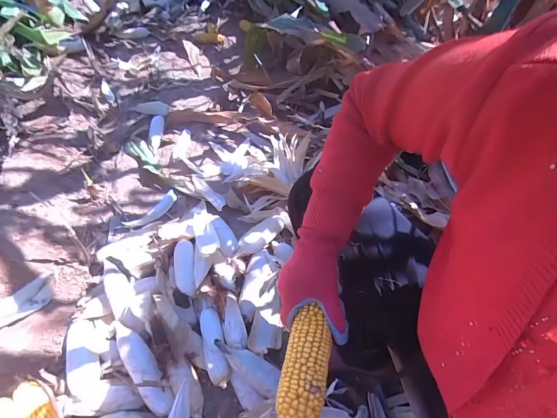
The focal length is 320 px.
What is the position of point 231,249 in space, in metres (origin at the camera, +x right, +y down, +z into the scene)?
(-0.125, 0.108, 0.854)

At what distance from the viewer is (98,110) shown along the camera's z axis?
56.84 inches

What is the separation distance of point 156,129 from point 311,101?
0.637 meters

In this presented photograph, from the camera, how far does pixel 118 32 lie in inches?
82.30

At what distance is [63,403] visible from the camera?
63.5cm

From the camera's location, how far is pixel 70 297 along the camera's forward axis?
84.0 cm

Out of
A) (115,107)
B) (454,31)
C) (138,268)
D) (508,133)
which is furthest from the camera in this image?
(115,107)

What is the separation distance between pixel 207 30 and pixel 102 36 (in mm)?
666

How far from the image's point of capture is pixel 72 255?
0.914 meters

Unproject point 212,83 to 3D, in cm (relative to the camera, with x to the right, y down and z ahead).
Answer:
(-31.6, -59.8, 152.5)

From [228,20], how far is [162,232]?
5.534 feet

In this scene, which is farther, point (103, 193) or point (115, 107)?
point (115, 107)

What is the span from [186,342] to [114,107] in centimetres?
126.2

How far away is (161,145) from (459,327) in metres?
1.195

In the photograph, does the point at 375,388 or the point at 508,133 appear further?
the point at 375,388

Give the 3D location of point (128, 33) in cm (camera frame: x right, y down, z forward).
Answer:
(-99.1, -115.7, 210.2)

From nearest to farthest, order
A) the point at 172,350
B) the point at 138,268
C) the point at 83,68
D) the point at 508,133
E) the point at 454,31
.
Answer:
the point at 508,133, the point at 172,350, the point at 138,268, the point at 454,31, the point at 83,68

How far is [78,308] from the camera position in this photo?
787 mm

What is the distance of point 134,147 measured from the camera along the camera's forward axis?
1.213 metres

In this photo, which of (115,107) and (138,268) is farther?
(115,107)

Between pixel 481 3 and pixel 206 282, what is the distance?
1.163m

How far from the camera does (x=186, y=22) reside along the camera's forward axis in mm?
2087

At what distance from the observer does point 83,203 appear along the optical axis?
1057 millimetres
